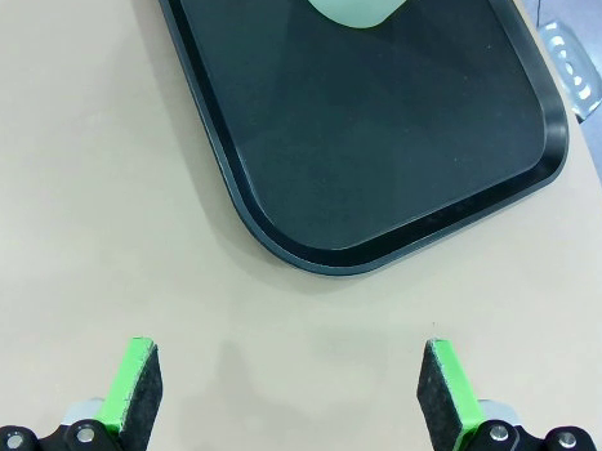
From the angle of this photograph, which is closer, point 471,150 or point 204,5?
point 204,5

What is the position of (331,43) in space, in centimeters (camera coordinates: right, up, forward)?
(1.9, 11.1, 26.9)

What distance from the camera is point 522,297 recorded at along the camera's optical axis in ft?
0.941

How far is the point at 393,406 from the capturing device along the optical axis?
250 millimetres

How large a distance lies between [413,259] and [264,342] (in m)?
0.098

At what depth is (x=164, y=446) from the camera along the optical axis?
8.28 inches

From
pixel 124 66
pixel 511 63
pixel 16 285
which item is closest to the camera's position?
pixel 16 285

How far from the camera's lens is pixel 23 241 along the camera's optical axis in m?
0.204

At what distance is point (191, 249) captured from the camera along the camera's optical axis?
230 mm

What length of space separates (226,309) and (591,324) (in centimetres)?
27.4

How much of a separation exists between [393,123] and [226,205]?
11.3 centimetres

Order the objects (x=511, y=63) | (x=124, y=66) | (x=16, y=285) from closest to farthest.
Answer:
(x=16, y=285)
(x=124, y=66)
(x=511, y=63)

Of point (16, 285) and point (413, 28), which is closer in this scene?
point (16, 285)

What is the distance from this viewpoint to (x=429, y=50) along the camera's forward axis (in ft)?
0.958

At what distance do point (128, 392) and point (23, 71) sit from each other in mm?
200

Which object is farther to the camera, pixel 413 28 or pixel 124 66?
pixel 413 28

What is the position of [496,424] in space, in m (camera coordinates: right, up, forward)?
(0.043, -0.043, 0.089)

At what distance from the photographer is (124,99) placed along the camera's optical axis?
9.04 inches

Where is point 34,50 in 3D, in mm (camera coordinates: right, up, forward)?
(-148, 97, 216)

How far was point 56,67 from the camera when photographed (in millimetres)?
220

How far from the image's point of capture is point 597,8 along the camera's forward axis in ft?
5.461

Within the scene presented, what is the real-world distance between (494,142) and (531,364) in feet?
0.506

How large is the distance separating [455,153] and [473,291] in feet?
0.288
